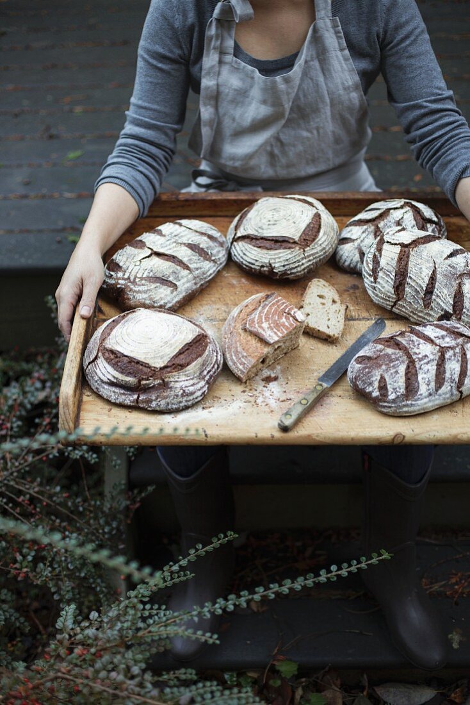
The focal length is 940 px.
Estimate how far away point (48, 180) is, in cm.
241.5
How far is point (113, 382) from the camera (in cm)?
139.0
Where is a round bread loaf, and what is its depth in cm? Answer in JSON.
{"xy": [152, 360], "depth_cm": 139.2}
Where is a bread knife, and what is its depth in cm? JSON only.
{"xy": [328, 377], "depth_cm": 142.8}
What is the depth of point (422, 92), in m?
1.719
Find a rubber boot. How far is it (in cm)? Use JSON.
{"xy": [401, 568], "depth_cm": 169.3}
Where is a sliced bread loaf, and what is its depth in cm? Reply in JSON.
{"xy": [260, 333], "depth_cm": 143.3}
